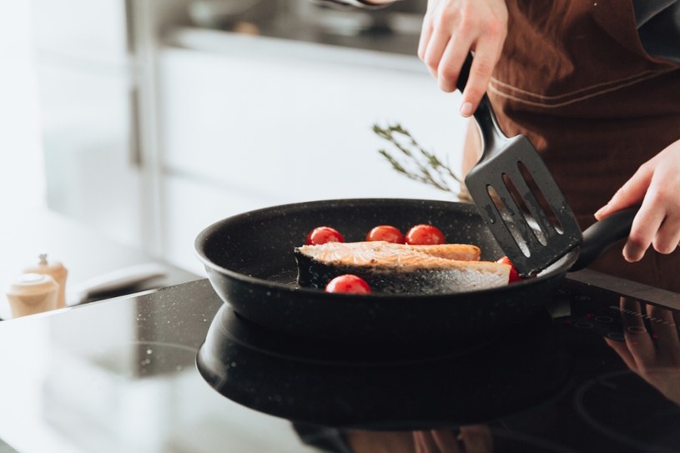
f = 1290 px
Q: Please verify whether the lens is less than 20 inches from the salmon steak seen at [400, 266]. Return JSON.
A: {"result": false}
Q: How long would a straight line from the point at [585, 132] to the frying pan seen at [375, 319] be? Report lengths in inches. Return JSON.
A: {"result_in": 18.8}
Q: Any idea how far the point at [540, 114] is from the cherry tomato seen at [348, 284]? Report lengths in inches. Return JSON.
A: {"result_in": 16.6}
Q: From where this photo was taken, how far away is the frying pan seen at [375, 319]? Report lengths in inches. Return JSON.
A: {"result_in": 32.6}
